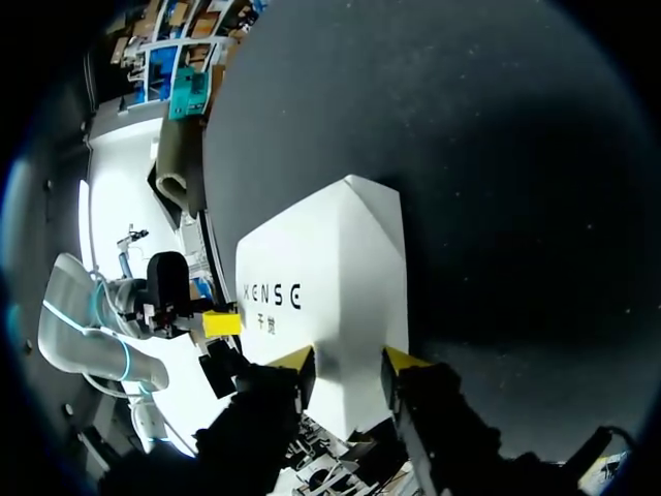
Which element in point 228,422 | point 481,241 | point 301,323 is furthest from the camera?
point 301,323

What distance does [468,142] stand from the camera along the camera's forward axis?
0.274 feet

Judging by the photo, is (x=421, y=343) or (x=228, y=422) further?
(x=421, y=343)

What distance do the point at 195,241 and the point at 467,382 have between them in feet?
5.415

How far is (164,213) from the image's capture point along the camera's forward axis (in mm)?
2045

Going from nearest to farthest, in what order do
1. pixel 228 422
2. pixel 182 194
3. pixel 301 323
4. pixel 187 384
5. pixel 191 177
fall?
1. pixel 228 422
2. pixel 301 323
3. pixel 191 177
4. pixel 182 194
5. pixel 187 384

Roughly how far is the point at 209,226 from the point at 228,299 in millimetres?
472

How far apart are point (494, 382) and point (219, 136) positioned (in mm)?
650

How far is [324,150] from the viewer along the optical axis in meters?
0.159

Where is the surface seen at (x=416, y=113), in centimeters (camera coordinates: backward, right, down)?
(-9.7, 4.1, -8.7)

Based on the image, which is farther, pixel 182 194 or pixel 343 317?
pixel 182 194

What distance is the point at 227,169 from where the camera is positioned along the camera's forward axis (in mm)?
378

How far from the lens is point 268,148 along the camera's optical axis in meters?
0.228

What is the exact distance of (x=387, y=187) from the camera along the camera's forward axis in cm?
11.6

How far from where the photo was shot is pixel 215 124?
432 millimetres

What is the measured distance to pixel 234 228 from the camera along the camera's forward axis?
0.404m

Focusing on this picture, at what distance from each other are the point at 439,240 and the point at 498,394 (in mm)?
113

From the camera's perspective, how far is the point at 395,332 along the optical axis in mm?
115

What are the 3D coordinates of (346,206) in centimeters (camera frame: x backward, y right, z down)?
(-9.8, 0.1, -2.7)

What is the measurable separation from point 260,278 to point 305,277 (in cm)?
7.1

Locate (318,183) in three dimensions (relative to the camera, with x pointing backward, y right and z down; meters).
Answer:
(-0.176, -0.022, -0.069)

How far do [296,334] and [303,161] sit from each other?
0.151 m

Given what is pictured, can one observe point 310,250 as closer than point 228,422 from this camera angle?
No
